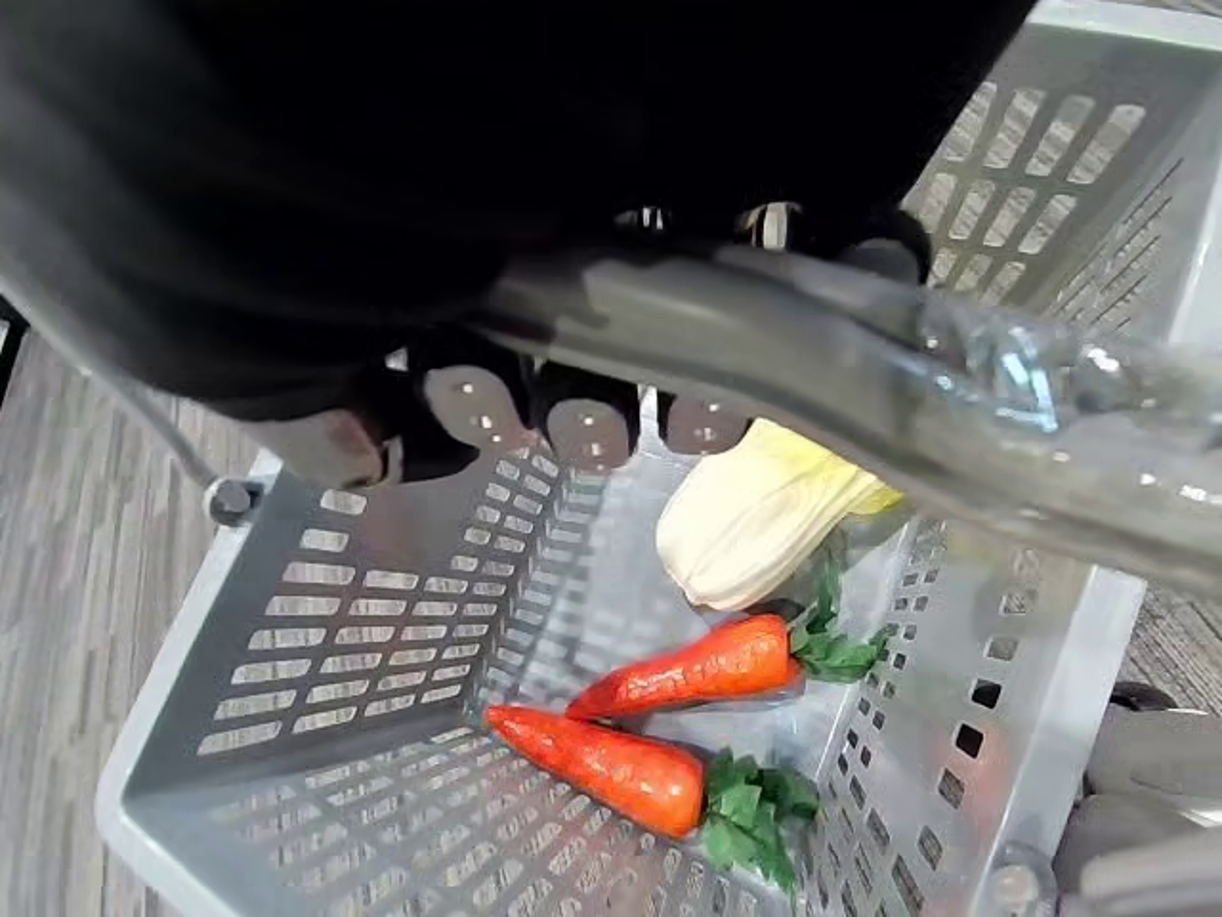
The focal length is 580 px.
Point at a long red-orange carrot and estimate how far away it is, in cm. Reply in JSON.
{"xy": [739, 660], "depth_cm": 29.7}
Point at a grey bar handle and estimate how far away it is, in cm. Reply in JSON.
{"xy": [1062, 438], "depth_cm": 5.7}
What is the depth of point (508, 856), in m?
0.24
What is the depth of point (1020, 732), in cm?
12.0
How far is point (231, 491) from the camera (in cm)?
20.1
